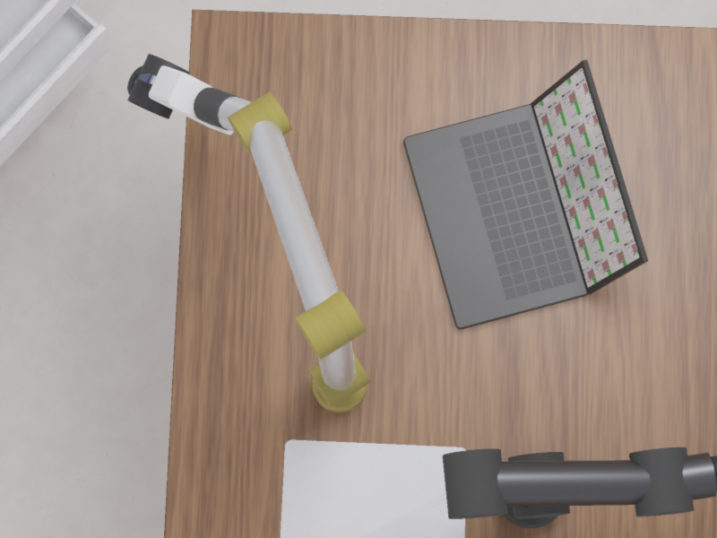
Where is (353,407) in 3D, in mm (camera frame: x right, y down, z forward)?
(-7, 208, 3066)

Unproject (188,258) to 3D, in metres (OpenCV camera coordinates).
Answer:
(-0.261, -0.016, 3.129)

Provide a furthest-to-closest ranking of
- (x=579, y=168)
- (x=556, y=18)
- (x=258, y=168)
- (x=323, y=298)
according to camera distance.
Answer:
(x=556, y=18) → (x=579, y=168) → (x=258, y=168) → (x=323, y=298)

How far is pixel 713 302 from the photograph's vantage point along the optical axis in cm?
311.9

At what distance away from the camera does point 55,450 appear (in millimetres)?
3816

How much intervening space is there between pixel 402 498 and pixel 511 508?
165 millimetres

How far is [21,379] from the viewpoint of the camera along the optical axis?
12.598 feet

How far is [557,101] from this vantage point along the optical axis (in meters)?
3.08

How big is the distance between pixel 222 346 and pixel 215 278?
0.348 feet

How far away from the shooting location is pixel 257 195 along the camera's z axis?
10.328ft

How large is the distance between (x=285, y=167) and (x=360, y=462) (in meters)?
0.54

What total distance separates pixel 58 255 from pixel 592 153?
4.178ft

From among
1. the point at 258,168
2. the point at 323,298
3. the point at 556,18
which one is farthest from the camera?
the point at 556,18

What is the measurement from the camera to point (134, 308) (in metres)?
3.87

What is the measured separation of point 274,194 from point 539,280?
55.4cm

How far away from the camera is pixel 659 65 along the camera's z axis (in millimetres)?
3188

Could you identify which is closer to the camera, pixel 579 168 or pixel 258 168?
pixel 258 168

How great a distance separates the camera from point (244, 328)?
3.11 meters

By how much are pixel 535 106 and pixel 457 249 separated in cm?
25.5

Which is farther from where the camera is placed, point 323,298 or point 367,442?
point 367,442

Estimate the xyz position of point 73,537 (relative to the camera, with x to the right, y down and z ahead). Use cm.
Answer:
(-53.0, 49.9, 378.6)

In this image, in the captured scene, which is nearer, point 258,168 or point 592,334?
point 258,168

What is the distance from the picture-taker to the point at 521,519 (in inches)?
119.00
